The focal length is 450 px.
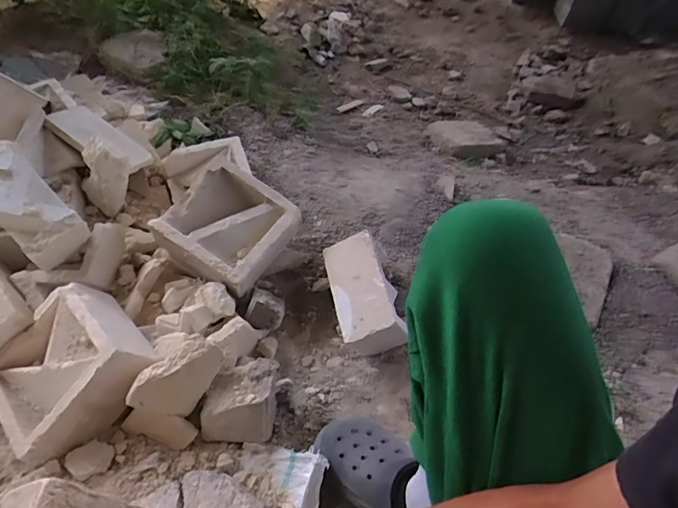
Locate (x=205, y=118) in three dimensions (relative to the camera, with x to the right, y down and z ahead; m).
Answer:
(-0.344, -0.352, 1.175)

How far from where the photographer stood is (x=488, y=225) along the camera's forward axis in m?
0.37

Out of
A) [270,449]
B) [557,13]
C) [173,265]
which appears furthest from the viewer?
[557,13]

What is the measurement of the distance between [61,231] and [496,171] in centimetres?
110.4

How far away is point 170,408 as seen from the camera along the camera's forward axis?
687mm

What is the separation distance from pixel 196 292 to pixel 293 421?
280 mm

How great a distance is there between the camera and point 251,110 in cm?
121.0

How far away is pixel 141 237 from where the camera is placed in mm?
922

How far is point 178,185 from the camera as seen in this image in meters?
1.02

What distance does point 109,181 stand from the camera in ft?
2.97

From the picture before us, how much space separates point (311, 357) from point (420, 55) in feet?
5.11

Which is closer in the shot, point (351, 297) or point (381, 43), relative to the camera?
point (351, 297)

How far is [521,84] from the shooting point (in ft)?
5.71

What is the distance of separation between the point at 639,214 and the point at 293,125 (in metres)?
0.91

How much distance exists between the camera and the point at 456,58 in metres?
1.86

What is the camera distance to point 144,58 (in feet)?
4.15

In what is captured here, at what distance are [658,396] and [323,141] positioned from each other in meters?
0.94

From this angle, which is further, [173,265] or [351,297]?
[173,265]

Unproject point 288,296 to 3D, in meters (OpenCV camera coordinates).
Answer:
(-0.100, 0.086, 0.907)

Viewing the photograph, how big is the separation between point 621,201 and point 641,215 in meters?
0.07

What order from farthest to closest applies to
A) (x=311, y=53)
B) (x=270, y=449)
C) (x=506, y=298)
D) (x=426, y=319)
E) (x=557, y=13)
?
(x=557, y=13)
(x=311, y=53)
(x=270, y=449)
(x=426, y=319)
(x=506, y=298)

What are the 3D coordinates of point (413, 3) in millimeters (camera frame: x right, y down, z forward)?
(360, -1209, 2149)

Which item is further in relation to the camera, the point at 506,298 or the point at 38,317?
the point at 38,317
